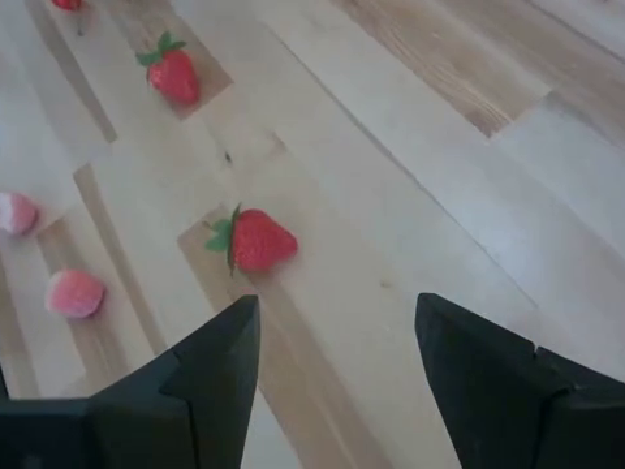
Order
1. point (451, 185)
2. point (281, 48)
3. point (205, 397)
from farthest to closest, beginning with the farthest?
1. point (281, 48)
2. point (451, 185)
3. point (205, 397)

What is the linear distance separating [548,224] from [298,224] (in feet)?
0.42

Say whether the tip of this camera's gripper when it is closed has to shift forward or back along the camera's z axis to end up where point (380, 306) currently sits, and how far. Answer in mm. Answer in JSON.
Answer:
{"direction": "forward", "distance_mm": 107}

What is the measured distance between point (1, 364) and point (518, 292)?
310 millimetres

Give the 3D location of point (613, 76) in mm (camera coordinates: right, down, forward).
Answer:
(158, -83, 224)

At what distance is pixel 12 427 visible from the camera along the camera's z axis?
3.4cm

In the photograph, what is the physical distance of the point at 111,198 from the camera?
28.6cm

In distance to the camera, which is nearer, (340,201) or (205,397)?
(205,397)

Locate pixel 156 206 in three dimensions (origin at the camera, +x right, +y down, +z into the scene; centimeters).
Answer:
(-10.2, -1.8, 27.4)

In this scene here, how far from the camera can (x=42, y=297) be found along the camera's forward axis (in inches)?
10.80

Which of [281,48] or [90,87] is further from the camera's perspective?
[90,87]

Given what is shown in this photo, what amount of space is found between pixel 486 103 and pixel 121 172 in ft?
0.78

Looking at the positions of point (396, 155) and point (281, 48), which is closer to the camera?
point (396, 155)

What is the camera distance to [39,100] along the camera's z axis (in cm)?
34.1

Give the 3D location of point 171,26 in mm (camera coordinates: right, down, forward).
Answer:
(-111, -163, 328)

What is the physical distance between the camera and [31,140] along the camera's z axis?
0.33 meters

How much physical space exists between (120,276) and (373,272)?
6.23 inches

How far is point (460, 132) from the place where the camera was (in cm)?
23.6

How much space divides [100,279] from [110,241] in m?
0.03

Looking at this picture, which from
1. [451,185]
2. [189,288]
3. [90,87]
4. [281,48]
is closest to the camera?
[451,185]

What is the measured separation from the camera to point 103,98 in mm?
321

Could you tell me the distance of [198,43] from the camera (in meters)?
0.31

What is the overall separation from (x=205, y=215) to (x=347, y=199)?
0.09m

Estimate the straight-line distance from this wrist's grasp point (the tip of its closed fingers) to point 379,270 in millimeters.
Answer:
116

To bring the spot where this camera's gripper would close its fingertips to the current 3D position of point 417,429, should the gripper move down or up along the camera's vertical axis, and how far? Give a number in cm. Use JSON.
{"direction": "down", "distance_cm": 7.0}

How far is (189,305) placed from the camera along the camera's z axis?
9.61 inches

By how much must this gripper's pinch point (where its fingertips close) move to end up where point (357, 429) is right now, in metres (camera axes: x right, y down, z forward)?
(0.013, 0.073, 0.090)
